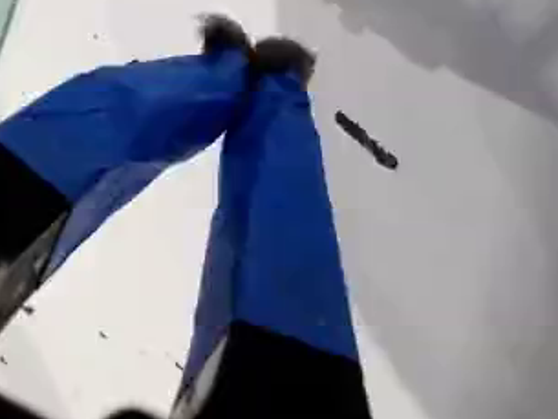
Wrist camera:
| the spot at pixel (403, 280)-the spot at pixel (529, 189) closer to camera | The spot at pixel (529, 189). |
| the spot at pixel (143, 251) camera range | 257 millimetres. |
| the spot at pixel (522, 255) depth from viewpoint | 163 millimetres. |
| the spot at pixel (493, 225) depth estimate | 166 millimetres. |
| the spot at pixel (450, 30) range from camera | 160 millimetres. |
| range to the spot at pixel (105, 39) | 242 millimetres. |
